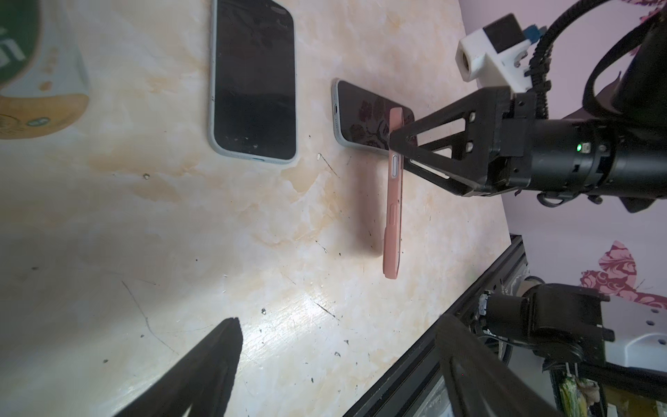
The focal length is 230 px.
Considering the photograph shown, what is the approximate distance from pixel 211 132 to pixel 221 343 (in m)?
0.14

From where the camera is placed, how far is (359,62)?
309 mm

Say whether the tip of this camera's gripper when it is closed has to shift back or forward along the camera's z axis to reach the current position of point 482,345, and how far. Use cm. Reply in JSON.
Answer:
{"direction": "back", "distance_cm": 1.9}

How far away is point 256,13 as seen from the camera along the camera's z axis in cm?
21.1

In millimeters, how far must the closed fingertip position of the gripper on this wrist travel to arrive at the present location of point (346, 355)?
169

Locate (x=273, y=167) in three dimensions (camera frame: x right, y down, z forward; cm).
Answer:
(-5.8, -2.6, 21.2)

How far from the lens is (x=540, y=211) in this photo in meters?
0.59

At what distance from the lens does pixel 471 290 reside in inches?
16.09

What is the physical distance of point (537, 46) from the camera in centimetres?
19.1

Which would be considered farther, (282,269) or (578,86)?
(578,86)

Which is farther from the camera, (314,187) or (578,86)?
(578,86)

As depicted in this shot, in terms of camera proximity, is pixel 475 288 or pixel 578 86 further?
pixel 578 86

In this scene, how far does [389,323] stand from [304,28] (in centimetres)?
33.1

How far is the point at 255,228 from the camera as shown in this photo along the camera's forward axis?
195mm

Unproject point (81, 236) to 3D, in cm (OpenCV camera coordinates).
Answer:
(-14.7, 2.0, 13.3)

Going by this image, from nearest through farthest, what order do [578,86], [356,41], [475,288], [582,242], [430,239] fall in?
[356,41] → [430,239] → [475,288] → [578,86] → [582,242]

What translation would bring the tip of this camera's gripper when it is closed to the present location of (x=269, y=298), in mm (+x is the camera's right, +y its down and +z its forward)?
(-56, 27, 99)

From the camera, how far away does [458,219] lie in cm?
42.1

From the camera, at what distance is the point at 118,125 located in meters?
0.15

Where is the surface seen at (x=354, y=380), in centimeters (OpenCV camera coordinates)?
(1.8, 17.1, 23.4)

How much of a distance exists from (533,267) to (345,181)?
2.128 ft

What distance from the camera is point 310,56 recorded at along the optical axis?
0.26 metres

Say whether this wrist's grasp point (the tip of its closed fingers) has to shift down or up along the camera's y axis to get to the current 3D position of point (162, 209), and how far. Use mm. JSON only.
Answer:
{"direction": "up", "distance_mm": 44}

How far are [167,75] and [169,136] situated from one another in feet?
0.14

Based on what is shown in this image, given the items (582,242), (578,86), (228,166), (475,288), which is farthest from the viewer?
(582,242)

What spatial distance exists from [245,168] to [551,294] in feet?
1.43

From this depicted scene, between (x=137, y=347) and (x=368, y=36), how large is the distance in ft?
1.28
